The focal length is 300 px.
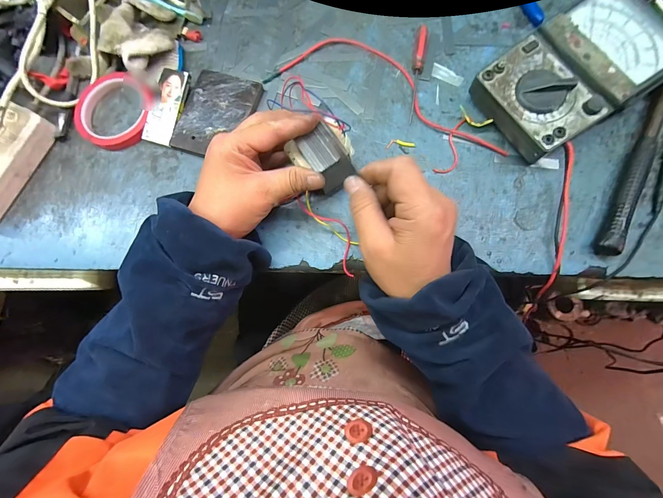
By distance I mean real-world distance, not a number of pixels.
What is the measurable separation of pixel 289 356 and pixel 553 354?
1.11 m

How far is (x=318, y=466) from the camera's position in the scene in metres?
0.17

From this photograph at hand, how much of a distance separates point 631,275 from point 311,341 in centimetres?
33.6

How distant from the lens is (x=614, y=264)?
296 millimetres

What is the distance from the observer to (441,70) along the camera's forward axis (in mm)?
350

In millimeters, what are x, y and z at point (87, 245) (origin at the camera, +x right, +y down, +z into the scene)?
(-285, -4, 349)

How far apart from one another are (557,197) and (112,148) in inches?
20.11

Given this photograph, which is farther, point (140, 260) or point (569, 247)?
point (569, 247)

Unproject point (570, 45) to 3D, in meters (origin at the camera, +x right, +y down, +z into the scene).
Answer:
(0.233, -0.199, 0.292)

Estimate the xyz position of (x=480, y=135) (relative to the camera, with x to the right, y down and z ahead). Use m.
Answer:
(0.167, -0.126, 0.335)

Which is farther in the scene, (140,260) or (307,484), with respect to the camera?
(140,260)

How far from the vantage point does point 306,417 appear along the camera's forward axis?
0.666 ft

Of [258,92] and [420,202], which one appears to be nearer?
[420,202]

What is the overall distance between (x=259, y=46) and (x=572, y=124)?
14.31 inches

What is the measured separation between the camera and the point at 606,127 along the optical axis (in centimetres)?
32.4

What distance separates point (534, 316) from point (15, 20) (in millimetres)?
1369

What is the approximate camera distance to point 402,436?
0.18 meters

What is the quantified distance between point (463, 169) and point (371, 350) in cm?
22.8

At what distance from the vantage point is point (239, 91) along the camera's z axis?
35.7 centimetres

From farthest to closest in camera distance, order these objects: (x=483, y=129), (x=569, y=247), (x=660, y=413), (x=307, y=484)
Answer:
(x=660, y=413) > (x=483, y=129) > (x=569, y=247) > (x=307, y=484)

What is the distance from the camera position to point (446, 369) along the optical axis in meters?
0.26

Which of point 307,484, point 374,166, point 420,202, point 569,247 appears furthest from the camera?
point 569,247

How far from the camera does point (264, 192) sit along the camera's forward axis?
0.27 metres
